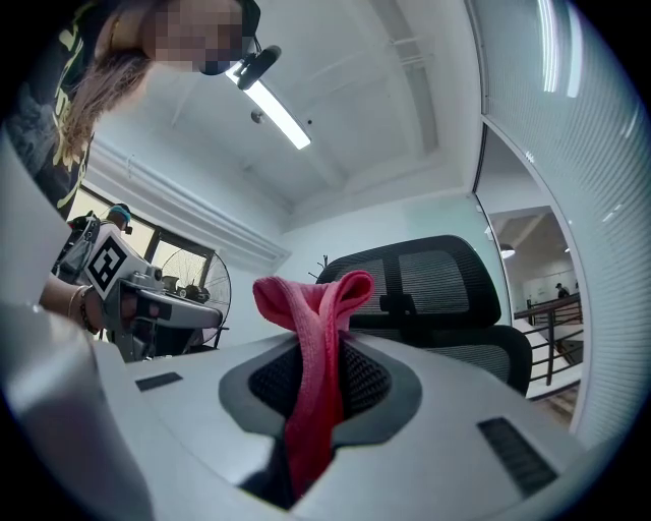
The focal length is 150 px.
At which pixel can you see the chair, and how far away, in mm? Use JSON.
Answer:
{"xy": [436, 289], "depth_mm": 241}

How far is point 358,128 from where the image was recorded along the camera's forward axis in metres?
1.860

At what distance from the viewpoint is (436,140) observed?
177.7cm

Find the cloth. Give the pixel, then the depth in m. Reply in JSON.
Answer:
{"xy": [314, 356], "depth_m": 0.082}

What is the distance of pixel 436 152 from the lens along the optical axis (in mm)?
1856

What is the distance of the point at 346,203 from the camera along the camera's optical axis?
243.3 cm

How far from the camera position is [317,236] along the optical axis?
8.001 feet

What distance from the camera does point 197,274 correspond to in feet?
6.227

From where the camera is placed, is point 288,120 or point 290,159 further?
point 290,159

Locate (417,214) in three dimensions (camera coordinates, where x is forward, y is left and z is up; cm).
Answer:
(166.6, -111.0, 51.8)

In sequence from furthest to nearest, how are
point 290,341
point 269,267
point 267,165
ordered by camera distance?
1. point 269,267
2. point 267,165
3. point 290,341

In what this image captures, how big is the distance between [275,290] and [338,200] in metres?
2.658

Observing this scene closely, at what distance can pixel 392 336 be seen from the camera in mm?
272

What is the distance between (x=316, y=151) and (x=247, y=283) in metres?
2.408

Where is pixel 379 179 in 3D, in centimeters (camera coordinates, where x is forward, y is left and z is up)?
(224.7, -86.8, 124.7)

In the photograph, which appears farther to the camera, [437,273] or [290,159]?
[290,159]

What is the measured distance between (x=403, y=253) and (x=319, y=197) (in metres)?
2.827

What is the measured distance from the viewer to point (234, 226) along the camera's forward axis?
6.316 ft

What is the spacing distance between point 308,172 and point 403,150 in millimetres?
1679
